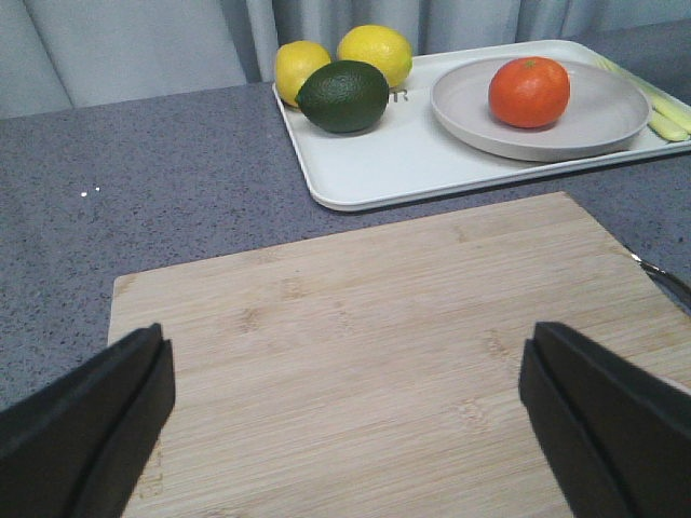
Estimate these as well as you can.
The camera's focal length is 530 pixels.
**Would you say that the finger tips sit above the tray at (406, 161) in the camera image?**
No.

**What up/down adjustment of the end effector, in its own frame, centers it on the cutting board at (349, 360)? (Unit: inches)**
Down by 4 inches.

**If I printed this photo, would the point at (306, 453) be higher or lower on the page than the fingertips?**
Lower.

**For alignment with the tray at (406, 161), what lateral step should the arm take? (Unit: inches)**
Right by 2 inches.

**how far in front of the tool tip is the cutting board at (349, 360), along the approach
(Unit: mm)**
146 millimeters.

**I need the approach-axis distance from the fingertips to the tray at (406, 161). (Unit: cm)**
35 centimeters.

